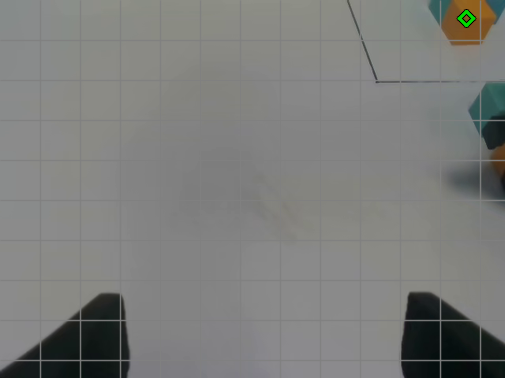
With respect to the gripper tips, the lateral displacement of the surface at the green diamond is 8.8 inches to the right.
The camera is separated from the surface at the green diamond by 16.2 inches.
